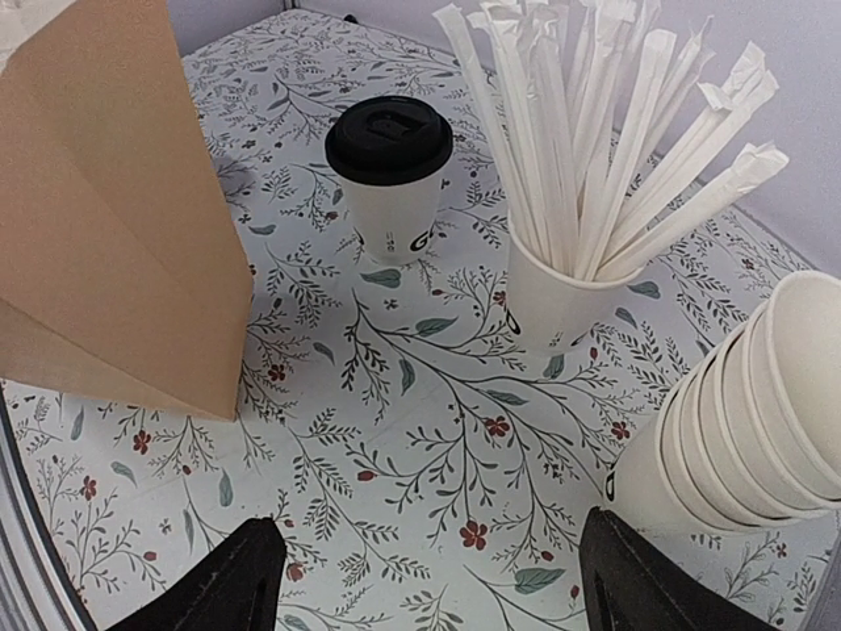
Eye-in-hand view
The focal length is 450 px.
To slide the round black lid until it touches the white cup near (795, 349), which way, left or right, must the round black lid be pushed as seen in the image?
Right

Which way would a fan aimed from the white cup at the round black lid push the air, left or right as seen by the camera?
Left

Compared with the white cup, does the round black lid need the focus ring turned more toward infinity?
Yes

Starting at the camera, which would the arm touch after the shorter straight move, the white cup or the round black lid?
The white cup

Cropping away the upper part of the picture bit by bit, which of the round black lid or the white cup is the last to remain?
The white cup

With image rows numbered from the top starting at zero, is the row number of the round black lid larger than that of the white cup?
No

